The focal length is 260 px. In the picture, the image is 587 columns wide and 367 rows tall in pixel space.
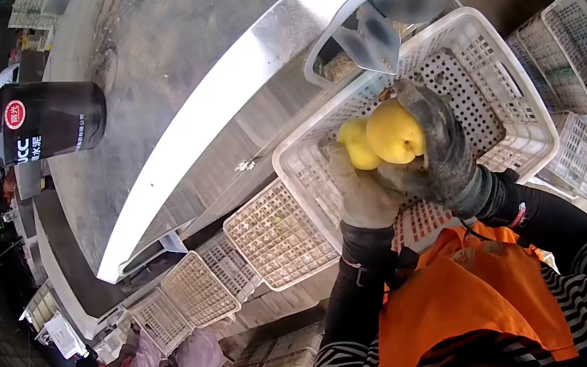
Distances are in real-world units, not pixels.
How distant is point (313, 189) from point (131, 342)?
4.801 feet

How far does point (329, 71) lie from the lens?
0.394 m

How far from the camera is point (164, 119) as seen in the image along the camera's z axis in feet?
0.830

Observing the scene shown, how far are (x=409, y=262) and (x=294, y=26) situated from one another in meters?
0.321

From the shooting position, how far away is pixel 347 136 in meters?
0.306

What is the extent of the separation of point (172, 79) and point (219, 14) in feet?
0.266

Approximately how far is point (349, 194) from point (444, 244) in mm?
251

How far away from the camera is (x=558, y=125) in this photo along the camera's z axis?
2.130ft

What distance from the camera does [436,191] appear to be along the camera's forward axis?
25.1 cm

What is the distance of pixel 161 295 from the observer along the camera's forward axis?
1.248 meters

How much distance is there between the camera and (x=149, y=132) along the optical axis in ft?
0.872

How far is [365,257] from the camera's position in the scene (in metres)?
0.327

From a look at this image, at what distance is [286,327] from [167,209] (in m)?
1.293

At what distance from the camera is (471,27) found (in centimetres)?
36.8

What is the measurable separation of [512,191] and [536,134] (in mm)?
333

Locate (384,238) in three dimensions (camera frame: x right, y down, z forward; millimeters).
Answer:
(115, 73, 321)

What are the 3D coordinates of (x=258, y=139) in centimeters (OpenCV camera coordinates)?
(-7.5, -9.0, 54.1)

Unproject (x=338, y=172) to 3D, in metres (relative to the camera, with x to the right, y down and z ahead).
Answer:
(0.053, -0.013, 0.309)
